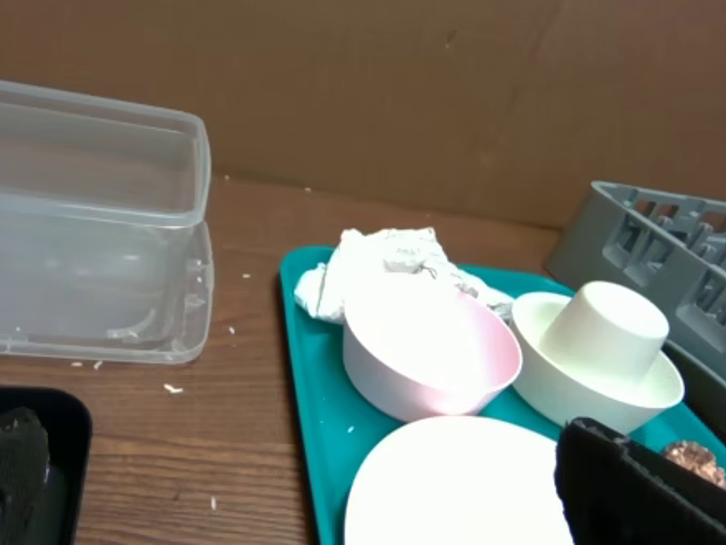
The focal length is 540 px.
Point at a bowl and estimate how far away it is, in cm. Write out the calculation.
Pixel: (431, 354)
Opposite edges: (344, 347), (518, 347)
Size in the image = 518 − 344 = 174 px
Actual size ≈ 11.7 cm
Depth = focal length × actual size ÷ size in the image = 540 × 11.7 ÷ 174 = 36.3 cm
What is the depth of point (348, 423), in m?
0.33
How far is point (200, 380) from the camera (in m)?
0.33
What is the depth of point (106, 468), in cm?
26.9
